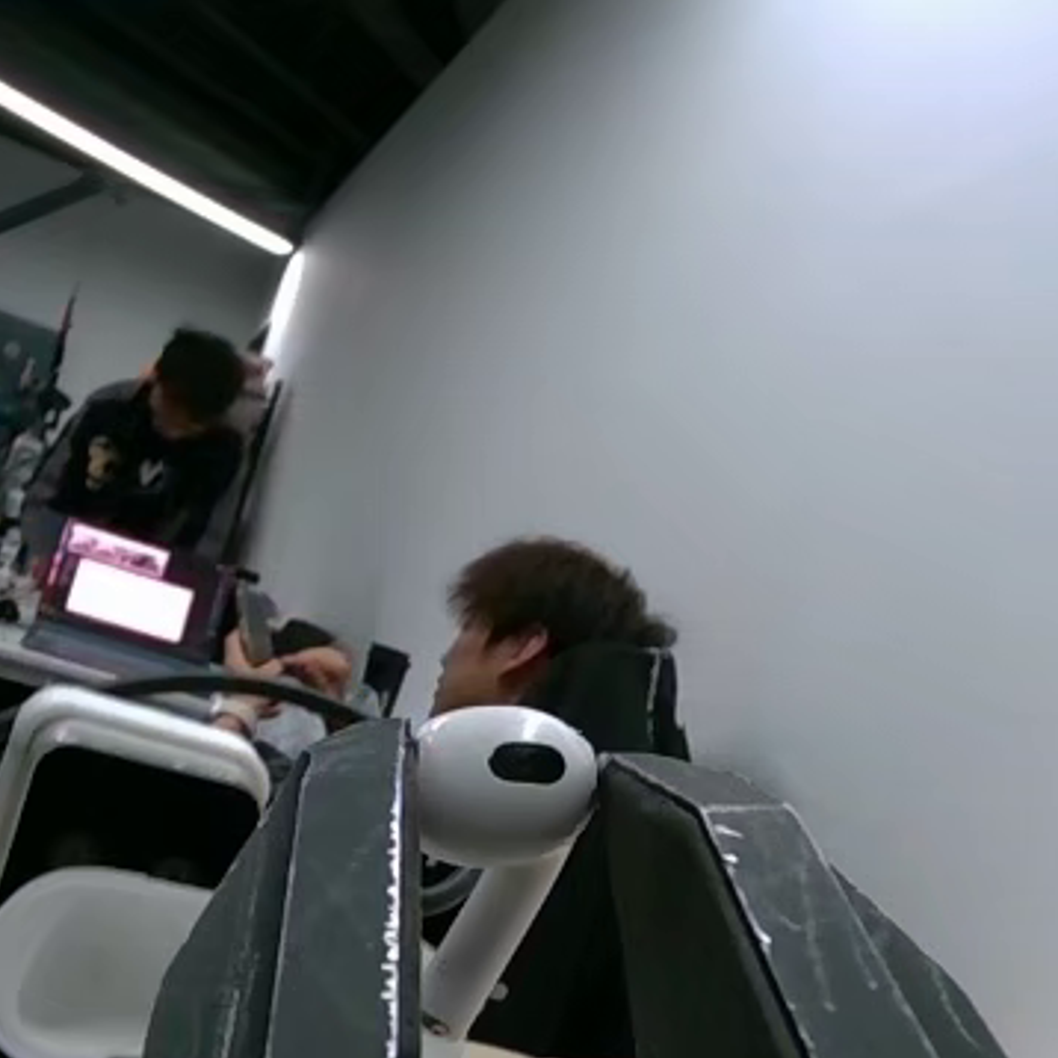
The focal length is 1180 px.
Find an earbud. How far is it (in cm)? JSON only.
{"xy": [500, 778], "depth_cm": 10.0}
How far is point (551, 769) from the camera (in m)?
0.102
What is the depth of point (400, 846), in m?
0.074
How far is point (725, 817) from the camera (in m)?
0.078
